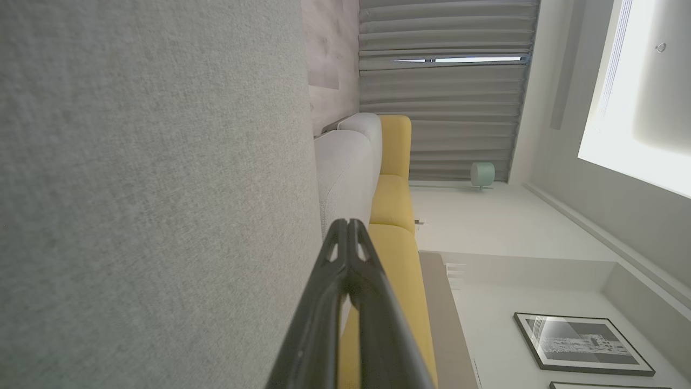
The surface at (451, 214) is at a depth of 9 feet.
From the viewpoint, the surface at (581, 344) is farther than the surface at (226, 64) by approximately 4 feet.
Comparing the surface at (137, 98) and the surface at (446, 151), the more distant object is the surface at (446, 151).
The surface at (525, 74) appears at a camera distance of 10 feet.
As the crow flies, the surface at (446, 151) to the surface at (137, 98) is 13 feet.
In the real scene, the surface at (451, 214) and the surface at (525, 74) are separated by 7 feet, point to point.
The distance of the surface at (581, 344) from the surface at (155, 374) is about 7 feet.
